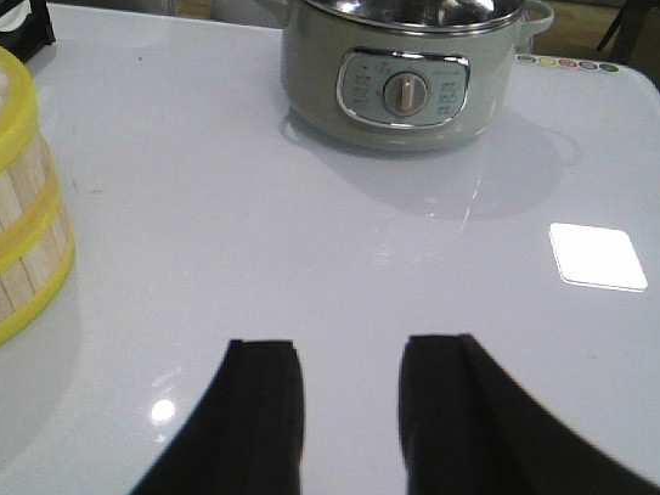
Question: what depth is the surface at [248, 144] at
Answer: About 24.0 in.

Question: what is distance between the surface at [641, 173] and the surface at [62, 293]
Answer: 22.2 in

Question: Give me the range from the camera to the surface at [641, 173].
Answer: Roughly 24.6 in.

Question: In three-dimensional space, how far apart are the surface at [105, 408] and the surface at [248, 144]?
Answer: Around 12.2 in, point to point.

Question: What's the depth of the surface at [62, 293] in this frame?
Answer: About 17.6 in from the camera.

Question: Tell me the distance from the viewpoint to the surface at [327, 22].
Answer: Approximately 20.7 in.

